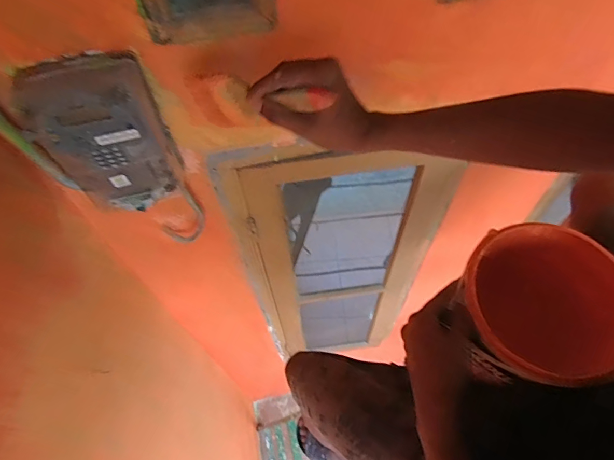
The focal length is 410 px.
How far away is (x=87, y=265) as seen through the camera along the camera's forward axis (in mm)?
692

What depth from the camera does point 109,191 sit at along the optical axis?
0.57 m

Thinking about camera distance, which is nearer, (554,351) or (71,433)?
(554,351)

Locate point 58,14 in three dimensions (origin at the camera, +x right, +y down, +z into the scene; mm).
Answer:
(-261, -227, 431)

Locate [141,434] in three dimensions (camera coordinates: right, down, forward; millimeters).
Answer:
(-338, 418, 831)

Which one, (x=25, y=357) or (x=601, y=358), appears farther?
(x=25, y=357)

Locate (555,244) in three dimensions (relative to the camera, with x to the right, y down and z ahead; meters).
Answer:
(0.290, 0.017, 0.475)

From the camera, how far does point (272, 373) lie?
2.44m

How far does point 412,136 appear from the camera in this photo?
42.7 centimetres

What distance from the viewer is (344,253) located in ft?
5.77

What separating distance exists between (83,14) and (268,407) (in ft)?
7.51

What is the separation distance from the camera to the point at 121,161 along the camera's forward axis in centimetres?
52.2

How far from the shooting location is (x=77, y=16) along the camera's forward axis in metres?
0.43

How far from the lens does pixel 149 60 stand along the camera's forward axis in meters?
0.49

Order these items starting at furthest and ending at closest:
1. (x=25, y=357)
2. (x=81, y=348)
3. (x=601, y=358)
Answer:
1. (x=81, y=348)
2. (x=25, y=357)
3. (x=601, y=358)

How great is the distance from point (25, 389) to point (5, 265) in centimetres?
15.6

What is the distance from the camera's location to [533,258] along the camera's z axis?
1.554 ft

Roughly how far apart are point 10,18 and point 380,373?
0.65 meters

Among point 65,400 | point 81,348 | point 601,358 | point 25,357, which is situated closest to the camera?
point 601,358

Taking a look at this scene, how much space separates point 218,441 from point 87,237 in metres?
1.50

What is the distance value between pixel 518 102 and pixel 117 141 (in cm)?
44.8

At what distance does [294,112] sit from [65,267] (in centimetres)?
44.6

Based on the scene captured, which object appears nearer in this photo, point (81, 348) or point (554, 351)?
point (554, 351)
